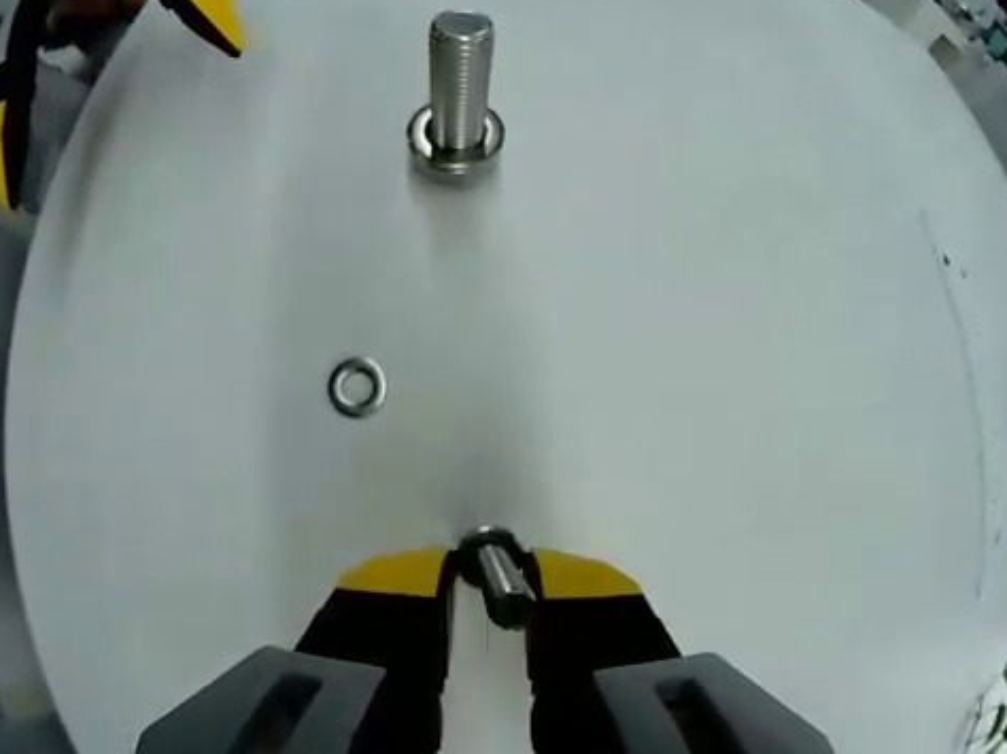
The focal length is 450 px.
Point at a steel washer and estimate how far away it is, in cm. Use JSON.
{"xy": [353, 389], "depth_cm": 14.4}
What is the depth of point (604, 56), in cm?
19.5
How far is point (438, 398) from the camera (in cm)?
14.5
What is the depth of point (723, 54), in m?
0.208
